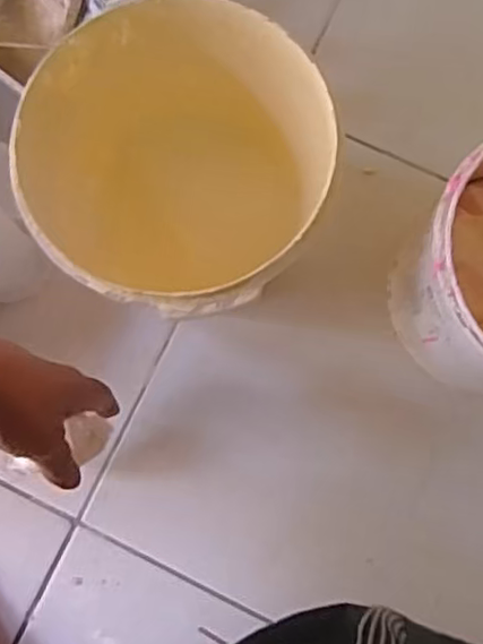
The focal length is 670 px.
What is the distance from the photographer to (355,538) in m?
0.581

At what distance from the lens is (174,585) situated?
1.925ft

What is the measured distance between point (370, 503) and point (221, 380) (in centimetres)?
15.8

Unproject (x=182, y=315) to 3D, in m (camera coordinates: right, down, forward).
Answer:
(-0.035, -0.006, 0.418)

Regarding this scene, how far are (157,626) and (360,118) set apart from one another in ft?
1.656

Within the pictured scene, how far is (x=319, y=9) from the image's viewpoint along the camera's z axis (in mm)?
622

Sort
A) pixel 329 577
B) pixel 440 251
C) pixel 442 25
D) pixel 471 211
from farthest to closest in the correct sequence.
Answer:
1. pixel 442 25
2. pixel 329 577
3. pixel 471 211
4. pixel 440 251

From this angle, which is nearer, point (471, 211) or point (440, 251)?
point (440, 251)

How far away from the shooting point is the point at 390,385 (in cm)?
58.7

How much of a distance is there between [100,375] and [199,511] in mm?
142

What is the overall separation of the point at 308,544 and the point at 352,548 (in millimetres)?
36

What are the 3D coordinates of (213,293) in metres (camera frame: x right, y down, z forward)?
(-0.017, -0.019, 0.416)

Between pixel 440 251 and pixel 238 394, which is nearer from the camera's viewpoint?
pixel 440 251

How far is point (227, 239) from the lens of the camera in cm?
59.2

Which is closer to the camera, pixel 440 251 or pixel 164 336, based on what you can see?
pixel 440 251

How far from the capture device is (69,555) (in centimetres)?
58.9

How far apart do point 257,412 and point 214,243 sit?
14.8 cm

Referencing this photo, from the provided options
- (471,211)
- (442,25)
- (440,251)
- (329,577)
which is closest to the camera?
(440,251)

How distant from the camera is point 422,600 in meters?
0.575

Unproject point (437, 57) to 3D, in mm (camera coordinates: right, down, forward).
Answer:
(213, -287, 684)

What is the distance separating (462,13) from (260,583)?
58.7 centimetres

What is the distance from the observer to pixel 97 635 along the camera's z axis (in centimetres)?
58.2

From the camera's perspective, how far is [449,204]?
42.4cm
